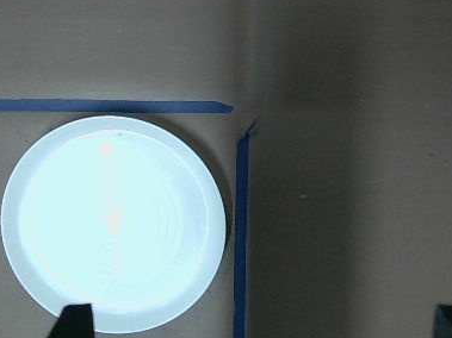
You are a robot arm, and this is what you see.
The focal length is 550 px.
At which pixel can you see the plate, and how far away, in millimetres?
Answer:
(x=115, y=221), 459 mm
